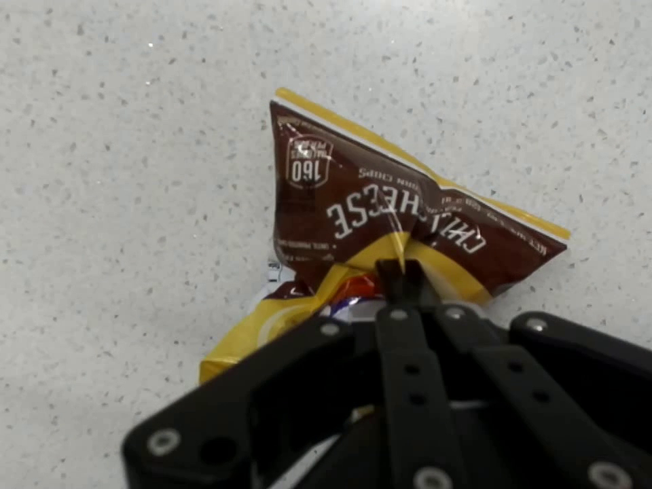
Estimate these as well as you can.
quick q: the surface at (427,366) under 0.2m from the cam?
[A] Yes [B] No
[A] Yes
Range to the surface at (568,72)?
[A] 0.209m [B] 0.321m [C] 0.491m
[A] 0.209m
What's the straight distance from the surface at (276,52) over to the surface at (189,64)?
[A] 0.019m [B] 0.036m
[B] 0.036m
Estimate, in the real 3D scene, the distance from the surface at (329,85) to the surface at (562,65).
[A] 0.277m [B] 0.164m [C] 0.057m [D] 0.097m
[D] 0.097m
